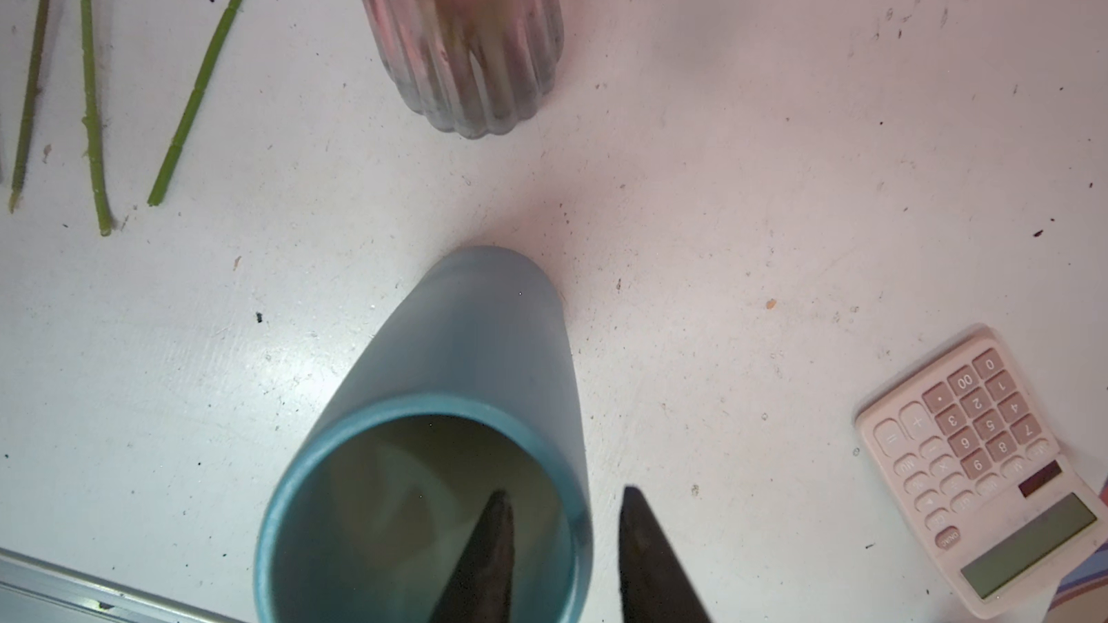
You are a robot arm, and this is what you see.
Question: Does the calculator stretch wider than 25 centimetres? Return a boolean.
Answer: False

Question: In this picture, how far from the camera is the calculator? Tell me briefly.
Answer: Looks like 32.9 centimetres.

